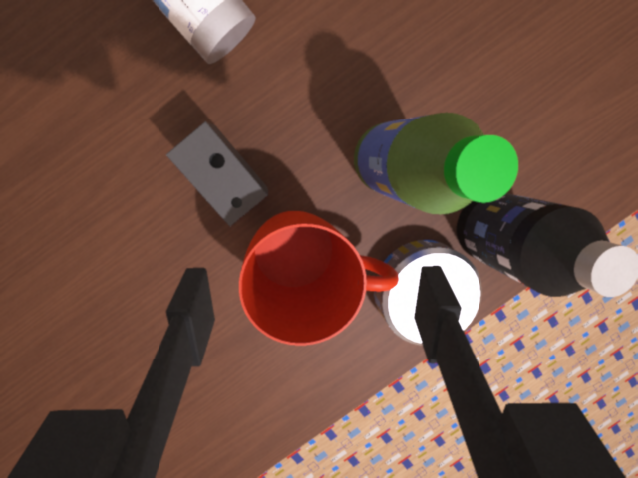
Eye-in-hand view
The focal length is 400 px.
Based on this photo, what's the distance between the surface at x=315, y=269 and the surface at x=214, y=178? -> ~11.8 cm
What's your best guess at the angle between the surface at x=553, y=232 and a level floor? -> ~56°
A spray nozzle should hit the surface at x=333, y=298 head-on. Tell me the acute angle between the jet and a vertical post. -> ~86°
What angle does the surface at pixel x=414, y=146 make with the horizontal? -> ~63°
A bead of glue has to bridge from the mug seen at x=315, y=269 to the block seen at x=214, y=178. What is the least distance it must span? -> ~1.4 cm
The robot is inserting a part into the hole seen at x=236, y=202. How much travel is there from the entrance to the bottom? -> ~0.6 cm
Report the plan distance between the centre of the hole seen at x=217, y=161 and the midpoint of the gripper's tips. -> ~5.8 cm
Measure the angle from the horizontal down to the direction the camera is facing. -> ~75°
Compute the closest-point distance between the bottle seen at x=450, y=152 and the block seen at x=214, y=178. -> ~7.2 cm
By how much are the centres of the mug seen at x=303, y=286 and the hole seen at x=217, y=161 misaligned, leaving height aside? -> ~9.1 cm
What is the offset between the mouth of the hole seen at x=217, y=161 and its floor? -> ~1.6 cm
